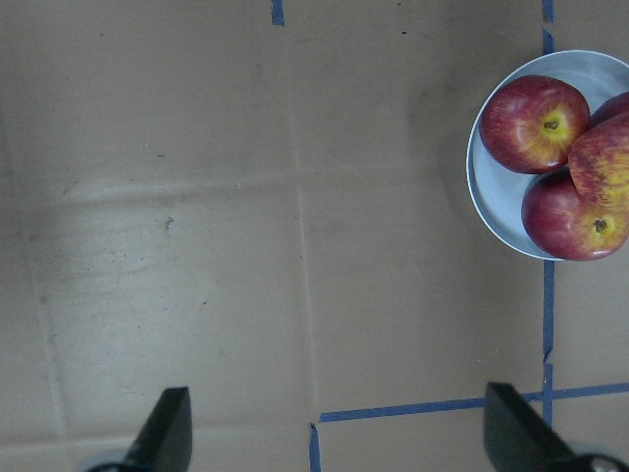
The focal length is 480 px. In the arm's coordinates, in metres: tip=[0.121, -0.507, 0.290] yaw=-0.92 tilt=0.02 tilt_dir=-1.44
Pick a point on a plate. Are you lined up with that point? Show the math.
Plate: pixel (600, 75)
Going straight down, the gripper lands at: (307, 253)
Error right in the image ~ 0.263 m
Error up in the image ~ 0.157 m
Image right, in the arm's axes = (cos(yaw), sin(yaw)) = (cos(-0.92), sin(-0.92)) = (0.606, -0.796)
Image up, in the arm's axes = (-sin(yaw), cos(yaw)) = (0.796, 0.606)
Move = error right * image right + error up * image up = 0.263 * (0.606, -0.796) + 0.157 * (0.796, 0.606) = (0.284, -0.114) m
Goal = tip + move = (0.121, -0.507) + (0.284, -0.114) = (0.405, -0.621) m
Distance to move = sqrt(0.284**2 + (-0.114)**2) = 0.306 m
Lined up (within 0.02 m)? 0.306 >= 0.02, so no
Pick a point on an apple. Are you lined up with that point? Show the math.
Apple: pixel (536, 116)
Going straight down, the gripper lands at: (307, 253)
Error right in the image ~ 0.174 m
Error up in the image ~ 0.115 m
Image right, in the arm's axes = (cos(yaw), sin(yaw)) = (cos(-0.92), sin(-0.92)) = (0.606, -0.796)
Image up, in the arm's axes = (-sin(yaw), cos(yaw)) = (0.796, 0.606)
Move = error right * image right + error up * image up = 0.174 * (0.606, -0.796) + 0.115 * (0.796, 0.606) = (0.197, -0.069) m
Goal = tip + move = (0.121, -0.507) + (0.197, -0.069) = (0.318, -0.576) m
Distance to move = sqrt(0.197**2 + (-0.069)**2) = 0.209 m
Lined up (within 0.02 m)? 0.209 >= 0.02, so no
